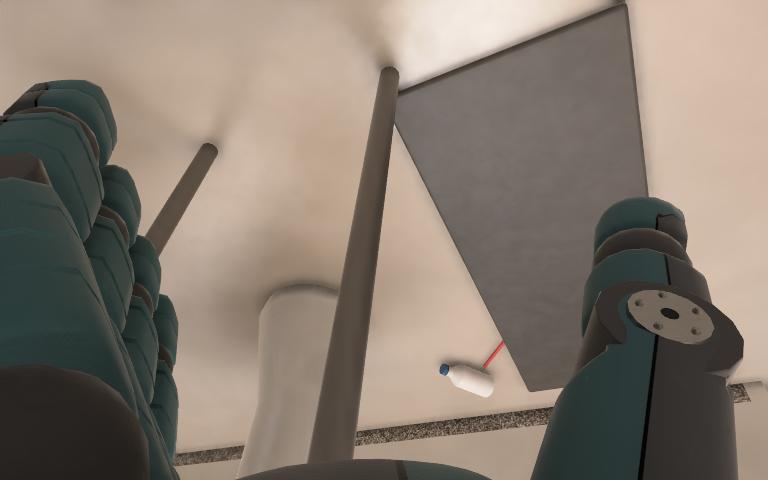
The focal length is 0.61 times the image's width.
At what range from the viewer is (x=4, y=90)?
0.937 m

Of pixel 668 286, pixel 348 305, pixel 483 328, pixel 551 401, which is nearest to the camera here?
pixel 668 286

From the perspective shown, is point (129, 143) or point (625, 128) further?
point (129, 143)

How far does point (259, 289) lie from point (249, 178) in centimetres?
39.3

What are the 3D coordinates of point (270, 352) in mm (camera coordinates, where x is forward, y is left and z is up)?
(1187, 285, -283)

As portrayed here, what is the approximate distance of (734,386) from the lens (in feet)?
4.799

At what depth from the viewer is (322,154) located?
0.984 meters

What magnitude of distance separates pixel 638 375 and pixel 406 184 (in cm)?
93.7

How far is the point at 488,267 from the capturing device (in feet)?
3.801

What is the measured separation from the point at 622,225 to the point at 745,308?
1.371 metres

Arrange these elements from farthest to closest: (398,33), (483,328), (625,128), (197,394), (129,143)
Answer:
(197,394) → (483,328) → (129,143) → (625,128) → (398,33)

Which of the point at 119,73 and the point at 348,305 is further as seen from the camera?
the point at 119,73

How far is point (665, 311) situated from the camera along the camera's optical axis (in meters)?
0.111

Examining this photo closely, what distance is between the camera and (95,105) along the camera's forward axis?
0.447 ft

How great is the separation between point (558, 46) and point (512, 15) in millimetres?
91

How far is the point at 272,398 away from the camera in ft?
3.651

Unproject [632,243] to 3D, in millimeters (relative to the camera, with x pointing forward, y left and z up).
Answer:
(145, -76, -1)

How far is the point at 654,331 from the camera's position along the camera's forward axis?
0.106 meters

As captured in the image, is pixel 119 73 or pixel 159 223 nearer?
pixel 159 223

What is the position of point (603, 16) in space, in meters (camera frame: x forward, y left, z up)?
(0.738, -0.343, 0.349)

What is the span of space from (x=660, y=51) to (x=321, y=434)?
804 millimetres

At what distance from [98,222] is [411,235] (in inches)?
39.79

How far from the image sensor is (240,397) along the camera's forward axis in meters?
1.801
